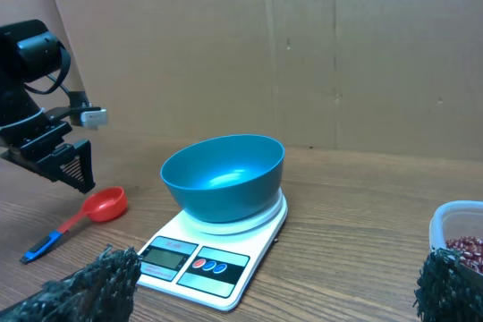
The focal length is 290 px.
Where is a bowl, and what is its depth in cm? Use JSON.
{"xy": [220, 174], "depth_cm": 47.0}
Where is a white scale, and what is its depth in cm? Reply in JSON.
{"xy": [202, 256], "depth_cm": 34.7}
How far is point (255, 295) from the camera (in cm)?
31.3
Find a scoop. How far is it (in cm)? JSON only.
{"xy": [103, 208], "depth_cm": 45.5}
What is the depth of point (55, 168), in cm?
37.8
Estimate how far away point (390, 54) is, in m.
0.532
